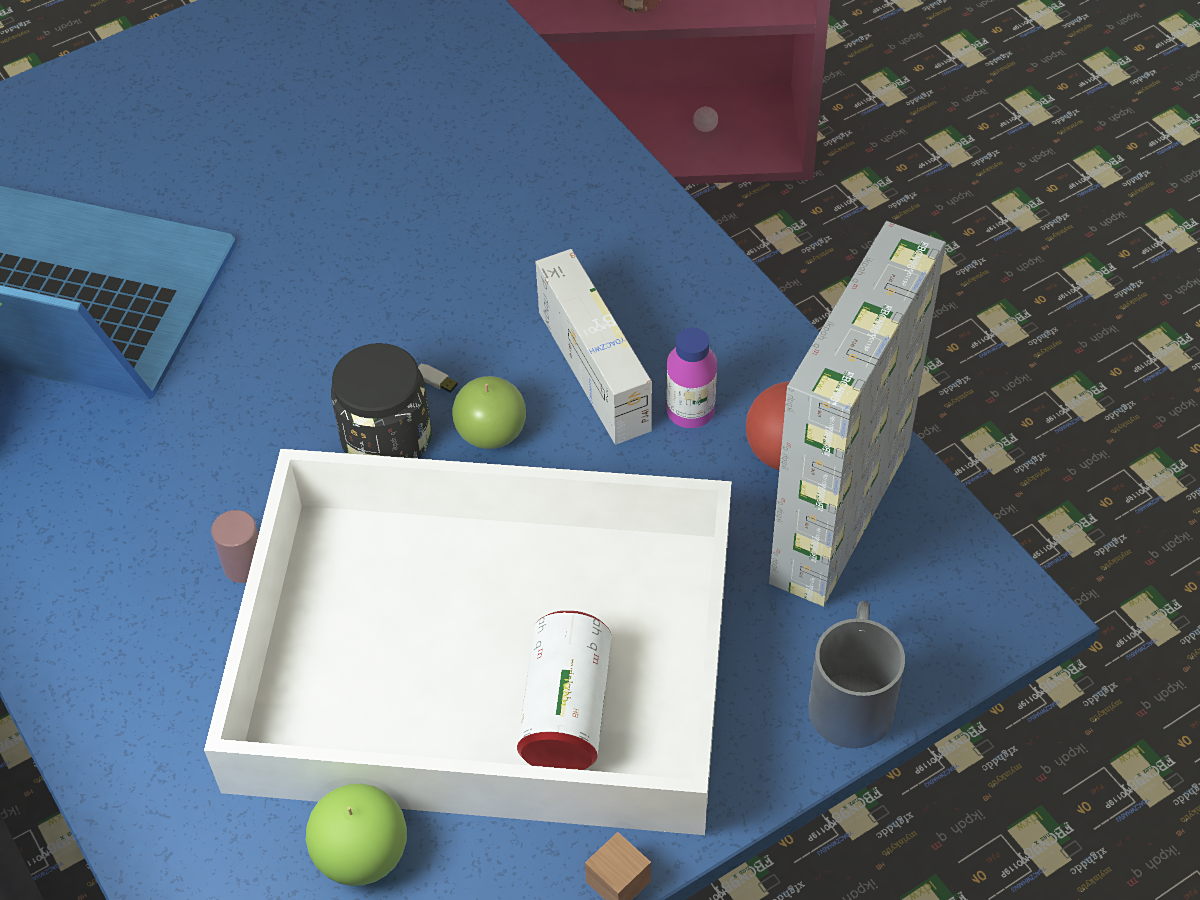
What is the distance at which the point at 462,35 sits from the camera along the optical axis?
2140 millimetres

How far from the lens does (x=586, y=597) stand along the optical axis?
1.693m

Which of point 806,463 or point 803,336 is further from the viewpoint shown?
point 803,336

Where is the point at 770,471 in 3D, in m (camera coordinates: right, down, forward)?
(0.157, 0.020, 1.774)

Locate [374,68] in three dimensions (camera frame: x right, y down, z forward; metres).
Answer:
(-0.247, -0.418, 2.111)

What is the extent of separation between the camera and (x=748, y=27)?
278.3 centimetres

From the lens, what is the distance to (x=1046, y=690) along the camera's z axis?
248.1 centimetres

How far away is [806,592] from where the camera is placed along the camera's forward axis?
5.514ft

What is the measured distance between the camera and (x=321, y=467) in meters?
1.705

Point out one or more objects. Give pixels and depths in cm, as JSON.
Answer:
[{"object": "plug", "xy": [437, 378], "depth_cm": 183.8}, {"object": "cube", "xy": [618, 870], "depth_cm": 150.2}]

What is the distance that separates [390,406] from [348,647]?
216mm

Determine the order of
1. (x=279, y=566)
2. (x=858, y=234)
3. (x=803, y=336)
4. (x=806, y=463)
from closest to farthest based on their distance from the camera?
1. (x=806, y=463)
2. (x=279, y=566)
3. (x=803, y=336)
4. (x=858, y=234)

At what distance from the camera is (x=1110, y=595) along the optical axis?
2565 millimetres

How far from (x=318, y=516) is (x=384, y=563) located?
0.082m

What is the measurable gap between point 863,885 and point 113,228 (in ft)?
3.829

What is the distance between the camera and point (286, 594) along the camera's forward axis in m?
1.701

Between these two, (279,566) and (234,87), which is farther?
(234,87)

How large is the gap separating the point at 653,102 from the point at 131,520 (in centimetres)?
159.0
